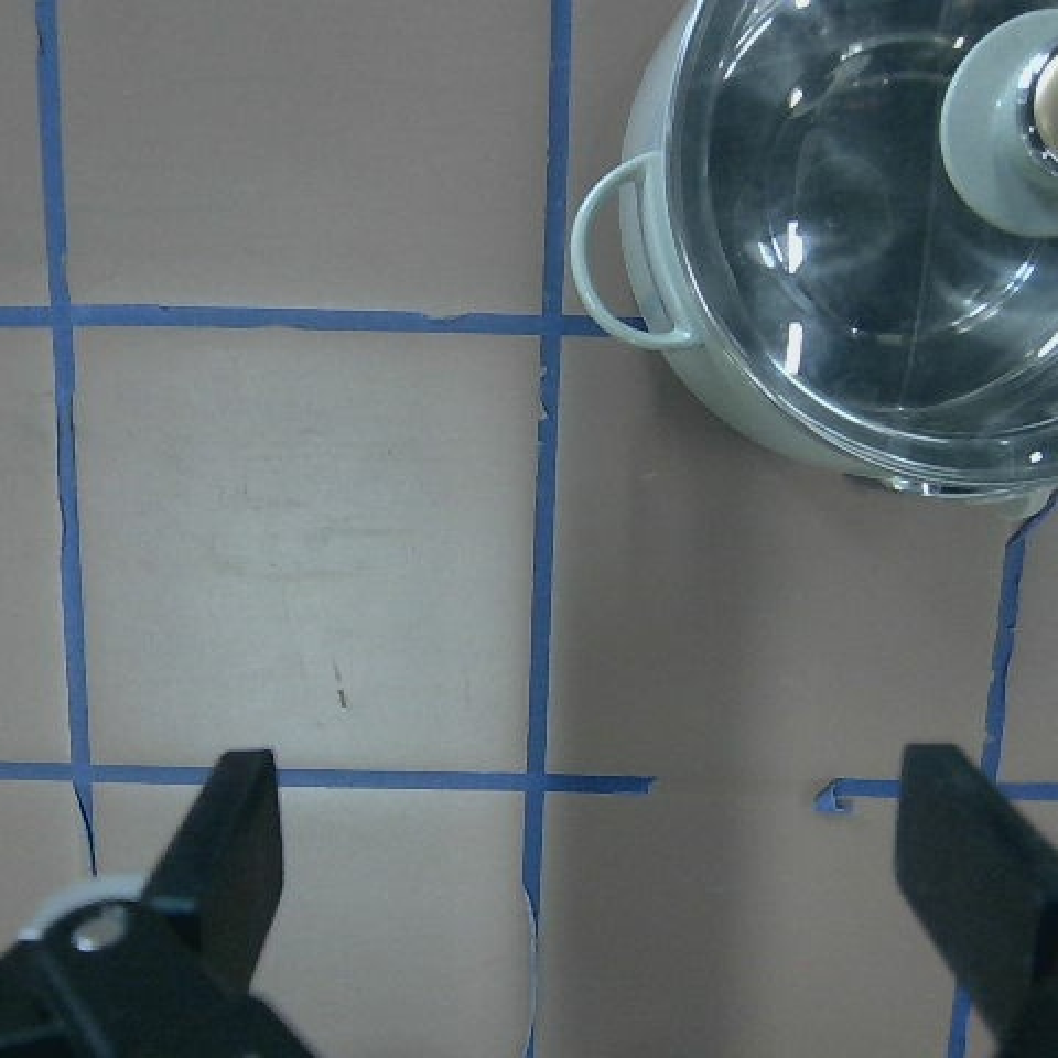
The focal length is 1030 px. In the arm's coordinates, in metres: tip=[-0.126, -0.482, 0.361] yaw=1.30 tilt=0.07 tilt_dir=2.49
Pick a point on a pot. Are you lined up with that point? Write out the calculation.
Pot: at (913, 214)
Spot straight below the gripper: (534, 499)
Gap right in the picture ≈ 0.167 m
Gap up in the picture ≈ 0.128 m
Picture right, in the arm's axes = (cos(yaw), sin(yaw)) = (cos(1.30), sin(1.30)) = (0.267, 0.964)
Picture up, in the arm's axes = (-sin(yaw), cos(yaw)) = (-0.964, 0.267)
Move = gap right × picture right + gap up × picture up = 0.167 × (0.267, 0.964) + 0.128 × (-0.964, 0.267) = (-0.079, 0.195) m
Target = tip + move = (-0.126, -0.482) + (-0.079, 0.195) = (-0.205, -0.287) m
Length of the move = √((-0.079)² + 0.195²) = 0.210 m
Lined up (within 0.02 m)? 0.210 ≥ 0.02, so no
